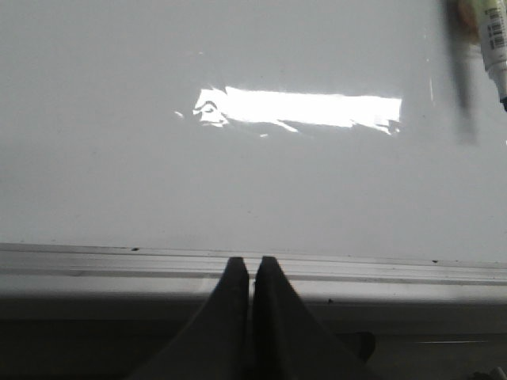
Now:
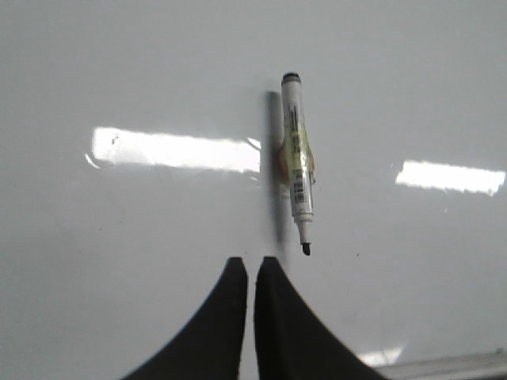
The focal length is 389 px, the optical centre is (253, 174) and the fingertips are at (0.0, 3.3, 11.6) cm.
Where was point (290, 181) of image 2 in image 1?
[480, 26]
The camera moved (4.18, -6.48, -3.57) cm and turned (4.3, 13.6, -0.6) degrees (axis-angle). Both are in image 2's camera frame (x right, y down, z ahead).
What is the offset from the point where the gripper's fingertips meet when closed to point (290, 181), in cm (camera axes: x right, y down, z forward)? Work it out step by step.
Match in image 1: (480, 26)
Lens distortion: small
Corrected for the turn = (480, 26) rotated by (-4.3, -13.6, 0.6) degrees = (367, 73)
Disparity in y = 73 - 181 = -108 px
Pixels from centre = 73 - 174 = -101 px
Depth = (focal length · move down - pixels from centre · move ahead) / disparity = (389 · (-6.48) - (-101) · (-3.57)) / (-108) = (-2520.72 - 360.57) / (-108) = -2881.29 / (-108) = 26.7 cm
Right of the camera = (x - centre x) · depth / focal length = (290 - 253) · 26.7 / 389 = 2.5 cm
Down from the camera = (y - centre y) · depth / focal length = (181 - 174) · 26.7 / 389 = 0.5 cm
From the fingertips = (right, down, depth) - fingertips = (2.5, 0.5, 26.7) - (0.0, 3.3, 11.6) = (2.5, -2.8, 15.1) cm
Would the fingertips close on that exact spot? no
